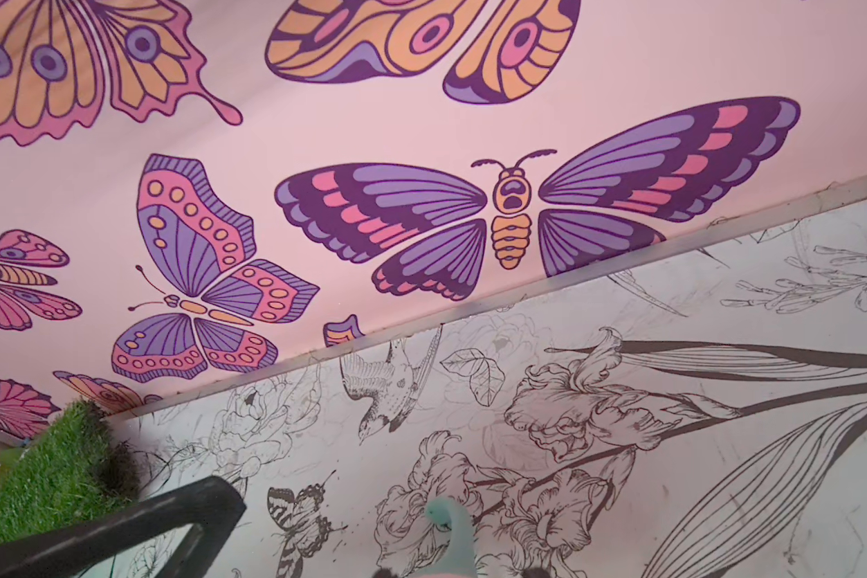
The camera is 28.2 cm above the tabletop.
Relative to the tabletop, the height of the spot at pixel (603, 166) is 6.4 cm.
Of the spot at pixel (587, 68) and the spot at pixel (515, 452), the spot at pixel (587, 68) is higher.
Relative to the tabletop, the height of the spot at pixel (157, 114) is 22.6 cm.
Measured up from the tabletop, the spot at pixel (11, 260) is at 19.2 cm.
